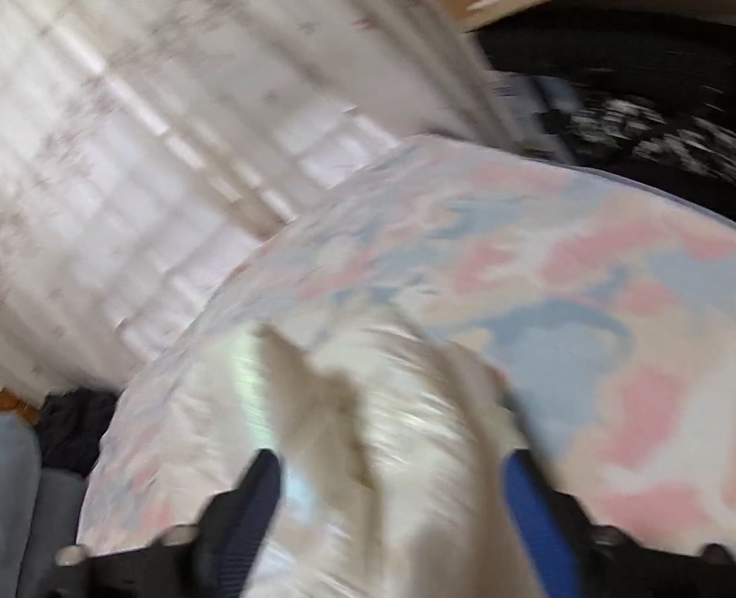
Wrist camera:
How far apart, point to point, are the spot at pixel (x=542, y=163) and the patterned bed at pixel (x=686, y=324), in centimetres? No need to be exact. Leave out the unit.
39
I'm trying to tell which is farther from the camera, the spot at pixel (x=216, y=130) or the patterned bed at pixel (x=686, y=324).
spot at pixel (x=216, y=130)
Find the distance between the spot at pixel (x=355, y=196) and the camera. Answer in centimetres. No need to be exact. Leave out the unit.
105
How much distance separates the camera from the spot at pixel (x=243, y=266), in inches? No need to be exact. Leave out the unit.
53
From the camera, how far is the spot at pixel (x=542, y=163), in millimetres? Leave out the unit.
551
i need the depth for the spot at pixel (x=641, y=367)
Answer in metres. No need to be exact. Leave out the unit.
0.25
